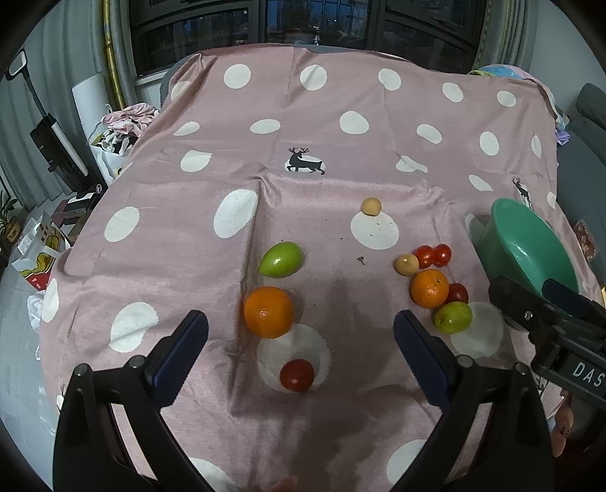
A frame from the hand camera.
Q1. Is the cloth at pixel column 341, row 159 more distant from the camera than 200mm?
A1. Yes.

Q2. Let me know the depth of pixel column 391, row 294. Tell me briefly.
A2. Pixel column 391, row 294 is at a depth of 234mm.

Q3. What's the spatial distance between the cloth at pixel column 341, row 159 and pixel column 313, row 277? Answer in a sentence.
A3. The real-world distance between the cloth at pixel column 341, row 159 and pixel column 313, row 277 is approximately 245mm.

